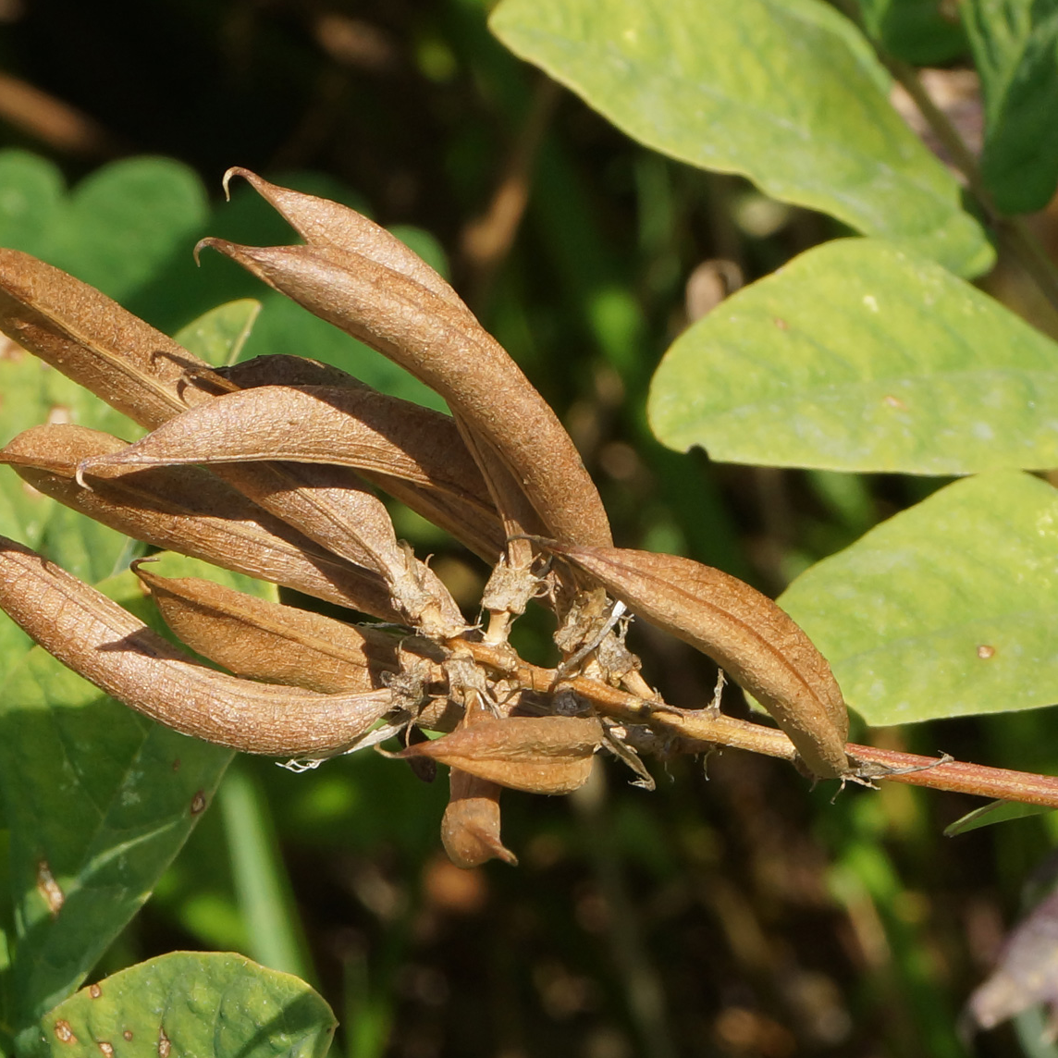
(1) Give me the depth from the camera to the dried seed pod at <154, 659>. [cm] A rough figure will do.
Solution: 12 centimetres.
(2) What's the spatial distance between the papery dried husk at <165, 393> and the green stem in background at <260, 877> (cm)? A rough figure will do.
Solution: 8 centimetres.
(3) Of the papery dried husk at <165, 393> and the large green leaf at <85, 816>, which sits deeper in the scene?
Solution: The large green leaf.
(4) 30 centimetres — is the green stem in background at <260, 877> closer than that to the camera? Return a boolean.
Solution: True
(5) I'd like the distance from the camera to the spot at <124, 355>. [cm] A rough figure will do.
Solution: 12 centimetres.
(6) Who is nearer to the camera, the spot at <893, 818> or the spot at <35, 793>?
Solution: The spot at <35, 793>.
